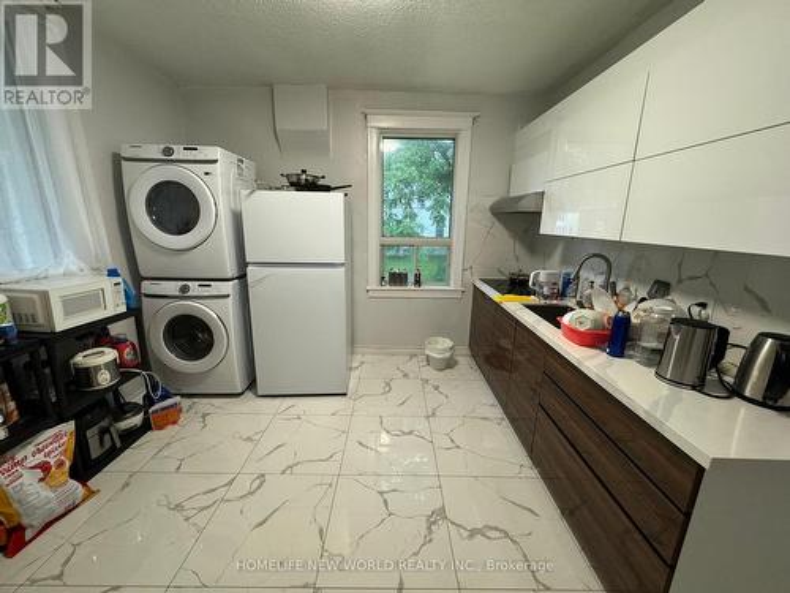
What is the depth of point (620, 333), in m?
1.273
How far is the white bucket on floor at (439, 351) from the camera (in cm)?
282.6
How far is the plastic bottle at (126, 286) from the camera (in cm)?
187.4
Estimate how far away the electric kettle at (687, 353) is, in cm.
102.4
